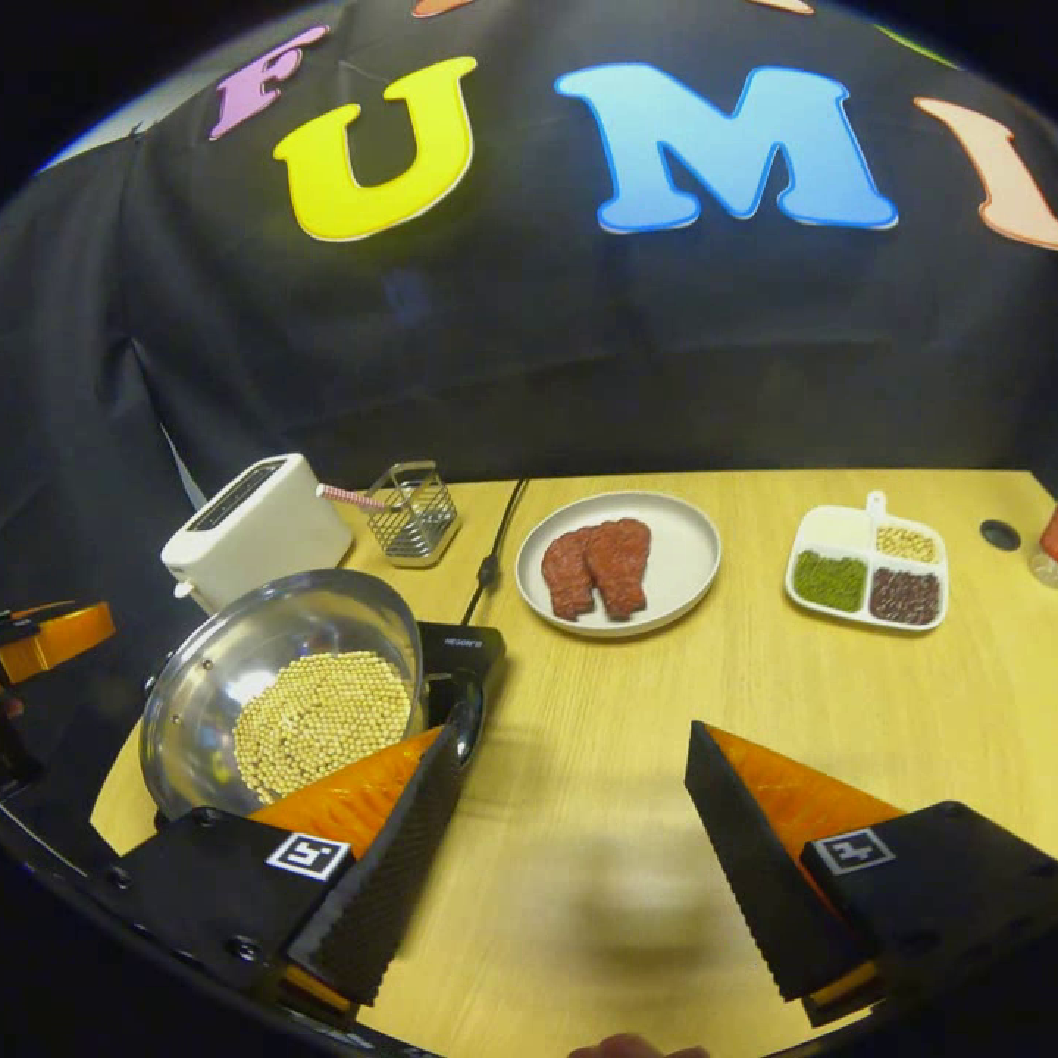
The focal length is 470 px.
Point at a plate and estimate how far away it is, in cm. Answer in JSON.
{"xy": [682, 553], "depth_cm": 47.3}
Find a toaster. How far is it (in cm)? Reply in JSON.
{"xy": [265, 534], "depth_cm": 46.2}
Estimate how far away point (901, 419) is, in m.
0.481
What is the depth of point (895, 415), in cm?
48.1
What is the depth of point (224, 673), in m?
0.317
